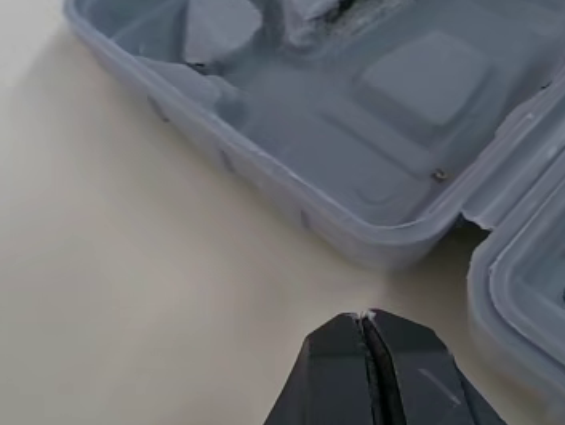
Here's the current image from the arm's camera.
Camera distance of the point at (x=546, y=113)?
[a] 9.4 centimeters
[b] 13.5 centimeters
[b]
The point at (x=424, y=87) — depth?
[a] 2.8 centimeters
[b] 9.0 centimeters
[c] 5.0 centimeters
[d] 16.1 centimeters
[d]
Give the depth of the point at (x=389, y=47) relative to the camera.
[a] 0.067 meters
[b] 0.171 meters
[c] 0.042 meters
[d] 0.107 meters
[b]
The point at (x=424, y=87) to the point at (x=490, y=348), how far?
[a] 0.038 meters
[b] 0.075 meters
[b]
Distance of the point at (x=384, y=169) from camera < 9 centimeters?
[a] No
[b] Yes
[a]
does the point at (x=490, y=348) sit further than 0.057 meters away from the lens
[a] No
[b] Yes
[b]
